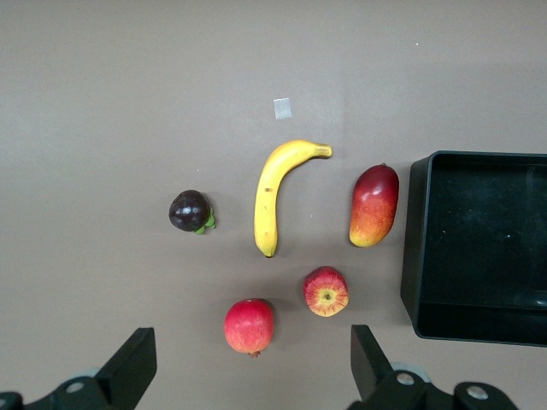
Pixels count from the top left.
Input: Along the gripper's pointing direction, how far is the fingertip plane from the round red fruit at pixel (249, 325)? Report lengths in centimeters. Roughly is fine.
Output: About 30 cm
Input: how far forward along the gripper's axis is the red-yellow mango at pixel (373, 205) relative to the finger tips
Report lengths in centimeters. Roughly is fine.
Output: About 29 cm
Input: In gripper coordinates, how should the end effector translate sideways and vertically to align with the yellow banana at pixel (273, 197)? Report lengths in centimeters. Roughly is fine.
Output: 1 cm right; 5 cm up
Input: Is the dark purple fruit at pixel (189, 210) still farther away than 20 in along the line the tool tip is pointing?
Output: No
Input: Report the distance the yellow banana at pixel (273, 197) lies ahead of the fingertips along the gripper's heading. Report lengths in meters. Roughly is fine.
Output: About 0.32 m
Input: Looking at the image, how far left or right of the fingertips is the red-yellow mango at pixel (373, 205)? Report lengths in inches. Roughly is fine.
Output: 6 in right
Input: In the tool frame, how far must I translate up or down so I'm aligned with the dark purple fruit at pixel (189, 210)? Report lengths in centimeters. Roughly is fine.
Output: 3 cm up
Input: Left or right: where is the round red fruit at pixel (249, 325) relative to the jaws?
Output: Left
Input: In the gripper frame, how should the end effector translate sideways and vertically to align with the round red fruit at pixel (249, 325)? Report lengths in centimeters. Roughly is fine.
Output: 3 cm left; 13 cm down
